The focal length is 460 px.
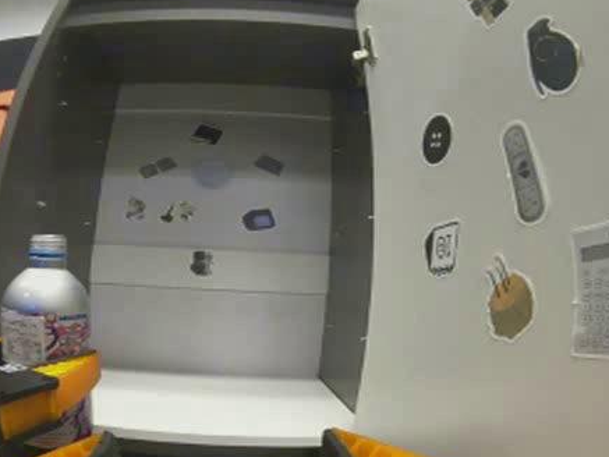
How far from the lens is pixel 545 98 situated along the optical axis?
170 millimetres

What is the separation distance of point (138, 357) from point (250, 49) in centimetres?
54.5

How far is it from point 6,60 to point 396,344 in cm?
112.6

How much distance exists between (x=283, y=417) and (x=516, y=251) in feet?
1.15

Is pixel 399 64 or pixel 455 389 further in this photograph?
pixel 399 64

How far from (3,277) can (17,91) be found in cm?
22.0

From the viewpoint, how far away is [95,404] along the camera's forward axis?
401mm

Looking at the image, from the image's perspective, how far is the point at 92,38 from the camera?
0.50 meters

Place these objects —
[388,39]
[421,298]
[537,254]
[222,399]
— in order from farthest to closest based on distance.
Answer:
[222,399] > [388,39] > [421,298] > [537,254]

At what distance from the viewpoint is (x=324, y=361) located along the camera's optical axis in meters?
0.63

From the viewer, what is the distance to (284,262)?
68.1 cm

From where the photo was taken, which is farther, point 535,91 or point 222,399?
point 222,399

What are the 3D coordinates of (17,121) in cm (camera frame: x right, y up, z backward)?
(-27.2, 12.7, -35.5)

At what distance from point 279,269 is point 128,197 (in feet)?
0.89

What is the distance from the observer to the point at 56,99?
443 mm

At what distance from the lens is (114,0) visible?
0.47 meters

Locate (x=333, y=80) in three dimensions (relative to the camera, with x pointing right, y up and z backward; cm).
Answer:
(5.7, 28.0, -70.4)

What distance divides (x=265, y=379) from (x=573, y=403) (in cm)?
54.2

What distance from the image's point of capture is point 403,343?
30.9 cm

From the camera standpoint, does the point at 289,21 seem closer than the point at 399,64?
No

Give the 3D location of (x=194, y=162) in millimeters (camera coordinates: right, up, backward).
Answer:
(-174, 124, -693)

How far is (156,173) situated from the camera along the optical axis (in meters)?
0.68

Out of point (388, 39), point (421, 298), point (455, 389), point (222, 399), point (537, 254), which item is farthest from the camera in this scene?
point (222, 399)
